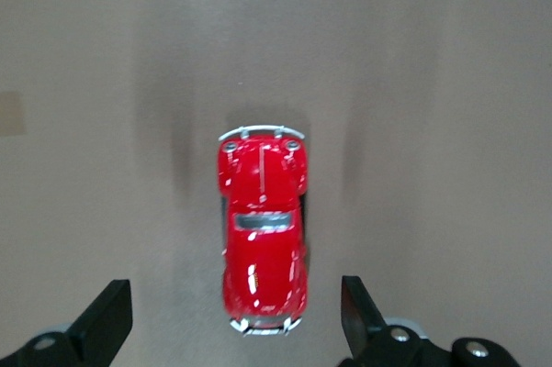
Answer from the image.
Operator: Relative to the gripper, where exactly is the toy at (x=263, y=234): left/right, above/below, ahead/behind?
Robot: right: 11 mm, up: 23 mm and forward: 5 mm
